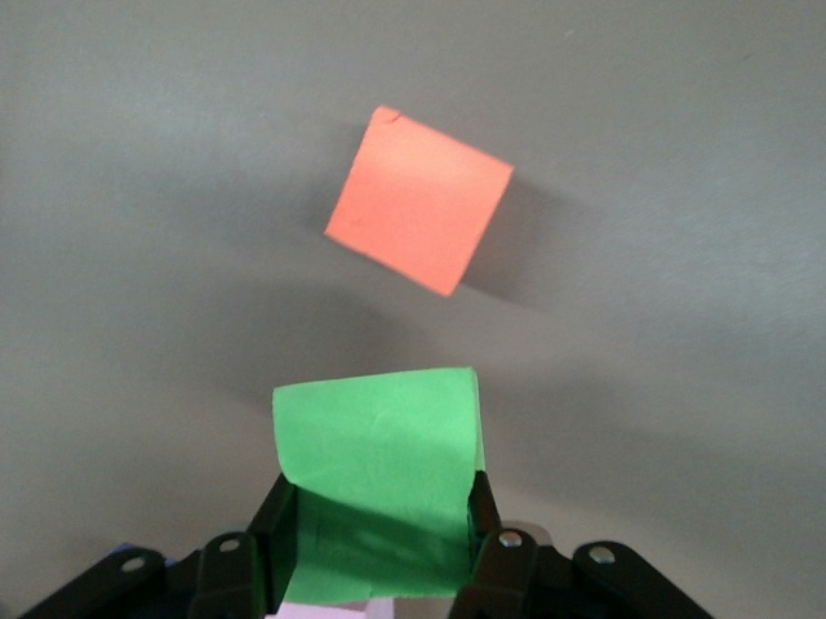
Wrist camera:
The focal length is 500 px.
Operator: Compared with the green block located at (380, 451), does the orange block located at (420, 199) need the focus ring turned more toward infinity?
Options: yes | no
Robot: yes
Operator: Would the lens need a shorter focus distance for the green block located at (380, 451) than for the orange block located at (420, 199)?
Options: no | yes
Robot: yes
